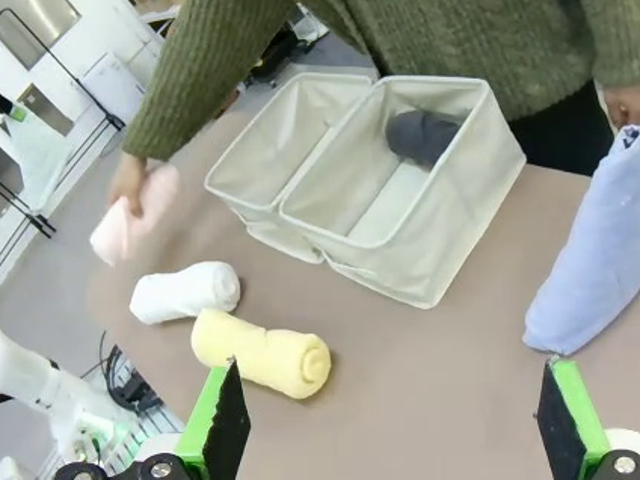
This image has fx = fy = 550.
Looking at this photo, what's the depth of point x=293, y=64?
3459 mm
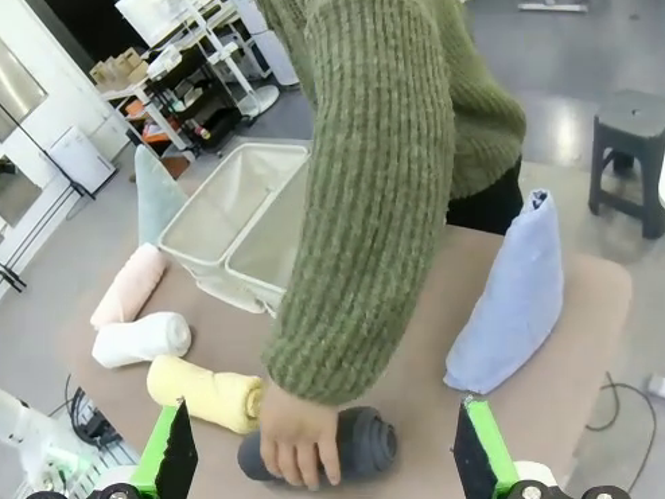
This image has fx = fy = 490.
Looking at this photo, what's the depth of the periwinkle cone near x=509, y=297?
524 mm
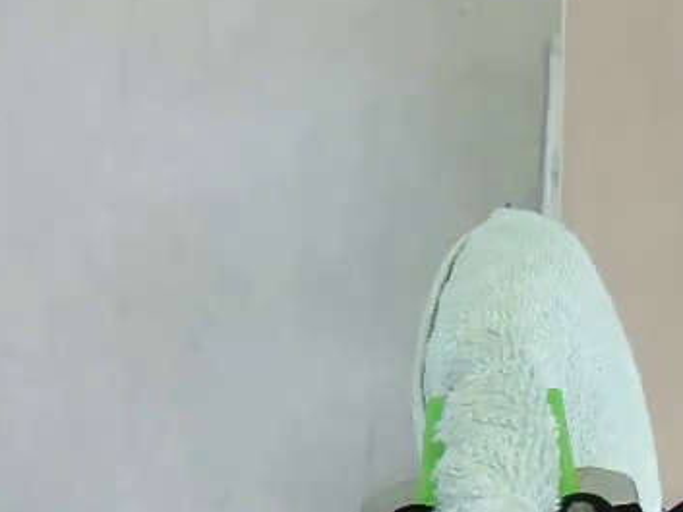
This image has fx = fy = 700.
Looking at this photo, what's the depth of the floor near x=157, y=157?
1427 mm
